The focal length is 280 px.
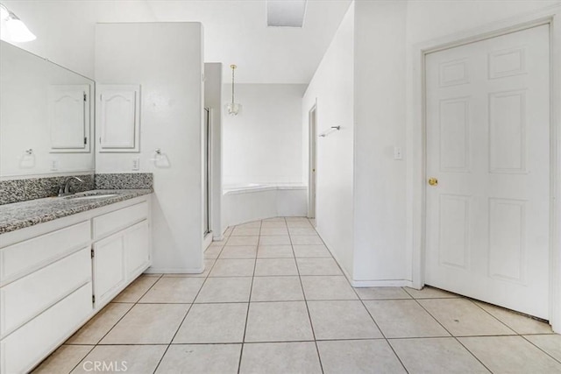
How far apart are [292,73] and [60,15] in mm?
3825

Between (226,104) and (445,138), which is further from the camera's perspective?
(226,104)

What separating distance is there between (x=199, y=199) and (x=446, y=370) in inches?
87.0

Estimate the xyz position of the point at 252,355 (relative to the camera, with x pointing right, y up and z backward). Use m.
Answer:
(-0.16, -0.93, -1.52)

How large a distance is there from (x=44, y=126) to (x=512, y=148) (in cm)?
341

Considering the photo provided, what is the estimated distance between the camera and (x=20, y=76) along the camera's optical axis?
1.84 metres

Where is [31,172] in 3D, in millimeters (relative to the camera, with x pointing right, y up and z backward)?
(-1761, 105, -1945)

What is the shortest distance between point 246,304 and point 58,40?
2518 mm

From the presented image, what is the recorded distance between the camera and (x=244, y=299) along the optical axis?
2.16 metres

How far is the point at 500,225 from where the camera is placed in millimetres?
2004

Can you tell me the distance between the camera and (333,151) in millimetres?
3188

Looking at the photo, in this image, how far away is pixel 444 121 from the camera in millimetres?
2242

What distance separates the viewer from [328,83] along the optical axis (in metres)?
3.45

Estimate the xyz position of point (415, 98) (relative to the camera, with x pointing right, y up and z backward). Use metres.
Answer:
(1.13, 0.74, -2.31)

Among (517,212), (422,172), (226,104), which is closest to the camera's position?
(517,212)

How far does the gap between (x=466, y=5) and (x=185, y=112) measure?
7.99 ft

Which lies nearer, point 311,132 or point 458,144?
point 458,144

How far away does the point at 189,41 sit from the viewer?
8.45 ft

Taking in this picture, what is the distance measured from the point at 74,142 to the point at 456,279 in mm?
3380

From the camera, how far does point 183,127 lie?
2605 millimetres

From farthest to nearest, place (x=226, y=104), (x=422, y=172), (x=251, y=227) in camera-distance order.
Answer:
(x=226, y=104), (x=251, y=227), (x=422, y=172)

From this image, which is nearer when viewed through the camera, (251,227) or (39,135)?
(39,135)

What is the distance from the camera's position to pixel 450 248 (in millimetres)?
2246
